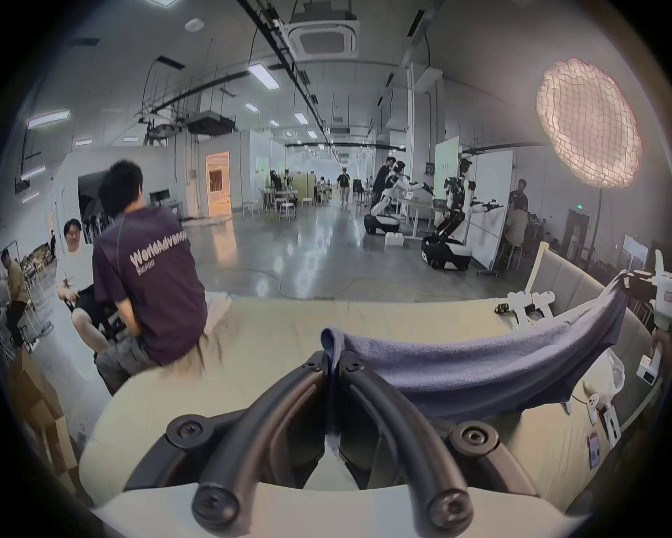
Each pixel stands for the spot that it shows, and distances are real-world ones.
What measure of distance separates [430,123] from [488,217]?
391.7 centimetres

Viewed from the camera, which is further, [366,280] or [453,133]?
[453,133]

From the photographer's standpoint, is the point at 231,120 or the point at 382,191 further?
the point at 231,120

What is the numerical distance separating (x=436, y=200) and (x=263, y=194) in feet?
17.208

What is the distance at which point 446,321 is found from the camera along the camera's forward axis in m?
0.785

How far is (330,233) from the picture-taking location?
393.3 centimetres

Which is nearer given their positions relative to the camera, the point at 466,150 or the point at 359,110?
the point at 466,150

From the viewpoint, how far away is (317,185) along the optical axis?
6.211 metres

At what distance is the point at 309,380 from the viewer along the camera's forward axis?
0.259 feet

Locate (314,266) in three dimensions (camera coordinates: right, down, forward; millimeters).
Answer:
(-286, -47, 2535)

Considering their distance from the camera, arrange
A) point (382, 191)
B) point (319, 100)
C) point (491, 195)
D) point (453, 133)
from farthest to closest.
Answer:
point (319, 100) > point (453, 133) > point (382, 191) > point (491, 195)

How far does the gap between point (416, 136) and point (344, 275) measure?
4898 millimetres

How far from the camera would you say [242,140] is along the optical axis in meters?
5.130

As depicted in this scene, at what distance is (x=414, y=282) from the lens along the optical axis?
2.142 meters

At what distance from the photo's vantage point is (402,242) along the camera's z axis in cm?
331.1

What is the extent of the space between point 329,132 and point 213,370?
7.703 metres

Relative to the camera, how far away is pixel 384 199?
364.7 cm

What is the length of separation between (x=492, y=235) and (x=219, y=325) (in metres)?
3.220

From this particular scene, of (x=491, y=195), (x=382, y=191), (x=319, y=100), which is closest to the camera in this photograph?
(x=491, y=195)

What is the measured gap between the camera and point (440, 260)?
236.6 centimetres

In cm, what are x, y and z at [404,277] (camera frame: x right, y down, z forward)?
(80.2, 8.9, 226.6)

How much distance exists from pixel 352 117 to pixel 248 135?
3.691 meters

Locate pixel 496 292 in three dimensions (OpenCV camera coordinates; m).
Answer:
(1.971, 0.279, 1.927)
